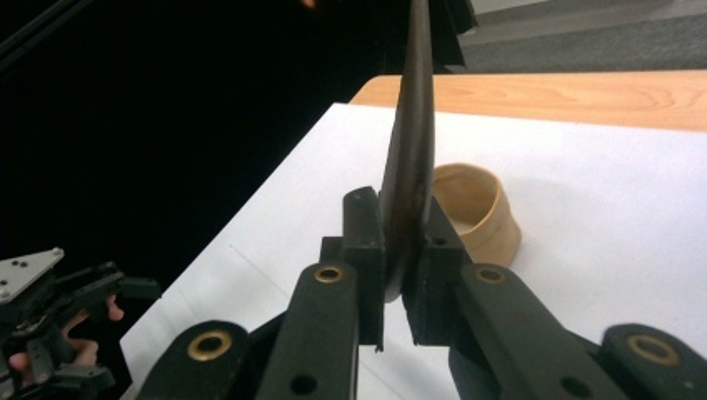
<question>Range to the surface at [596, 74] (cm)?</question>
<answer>Somewhere near 40.6 cm.</answer>
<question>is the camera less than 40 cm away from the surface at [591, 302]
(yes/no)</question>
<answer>Yes</answer>
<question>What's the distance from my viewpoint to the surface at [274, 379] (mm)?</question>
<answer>Maybe 48 mm.</answer>
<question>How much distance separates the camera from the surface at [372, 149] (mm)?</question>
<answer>Its depth is about 499 mm.</answer>
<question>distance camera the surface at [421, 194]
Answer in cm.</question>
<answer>It's roughly 7.5 cm from the lens.</answer>
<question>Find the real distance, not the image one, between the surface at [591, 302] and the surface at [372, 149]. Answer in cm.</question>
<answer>I'd say 31.8 cm.</answer>
